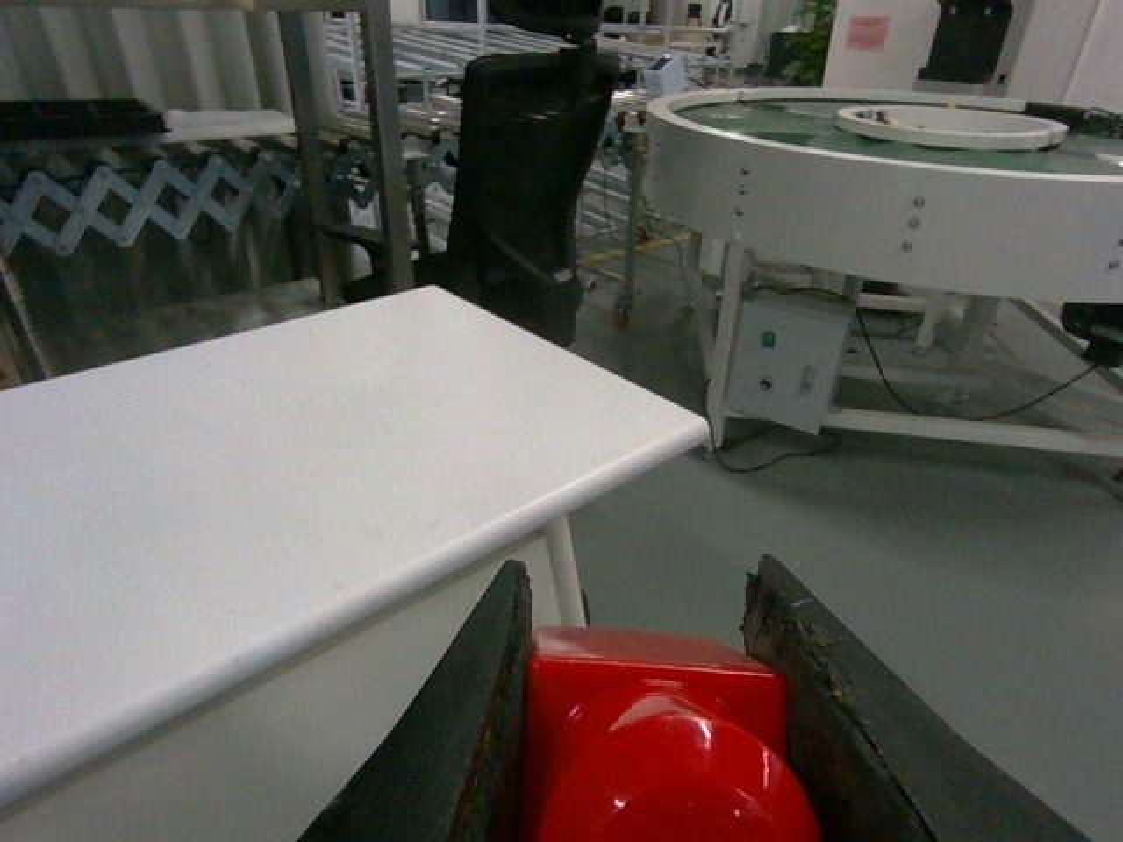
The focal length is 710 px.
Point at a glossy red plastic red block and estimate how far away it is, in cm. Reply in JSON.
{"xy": [658, 739], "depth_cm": 6.9}
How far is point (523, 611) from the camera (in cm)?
8.6
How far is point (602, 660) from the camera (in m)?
0.081
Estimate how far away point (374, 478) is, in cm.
58.3
